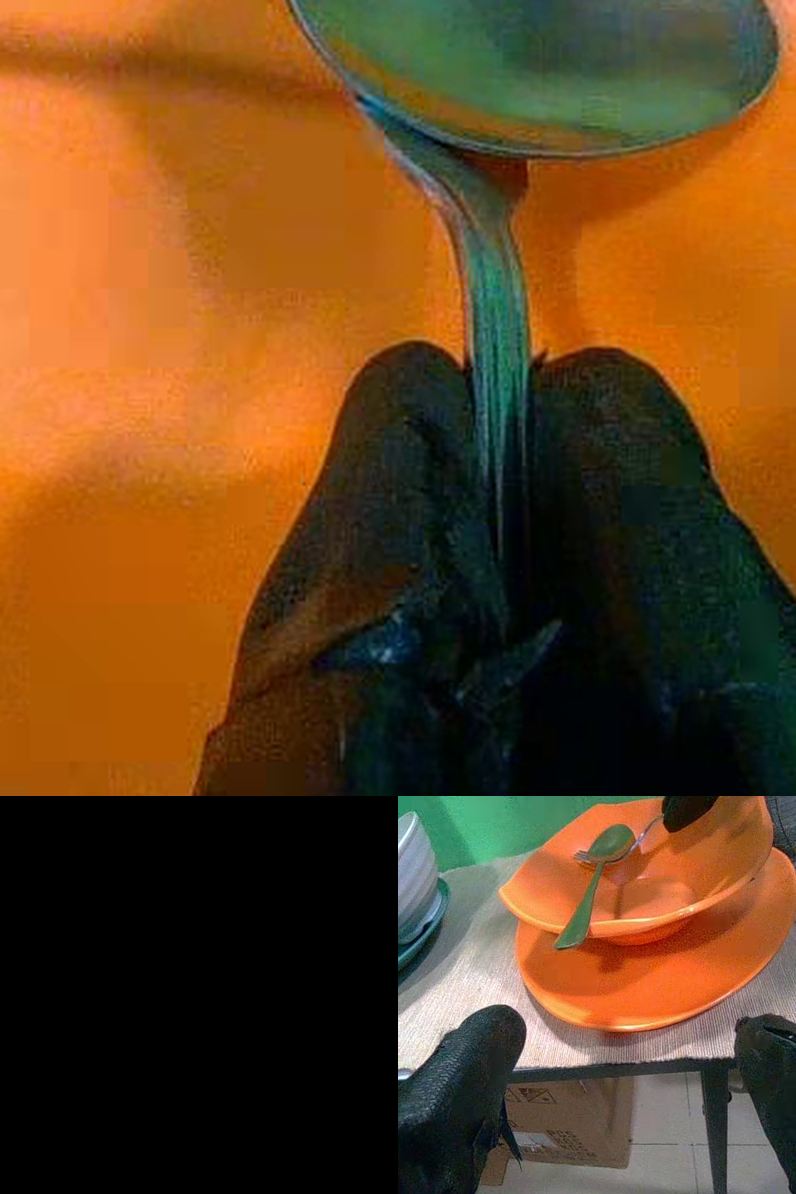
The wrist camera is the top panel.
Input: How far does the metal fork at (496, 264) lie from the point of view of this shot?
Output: 9.9 cm
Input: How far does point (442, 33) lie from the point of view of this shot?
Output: 11.6 cm
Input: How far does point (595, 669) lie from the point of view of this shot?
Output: 6.6 cm
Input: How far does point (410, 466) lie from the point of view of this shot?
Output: 7.3 cm
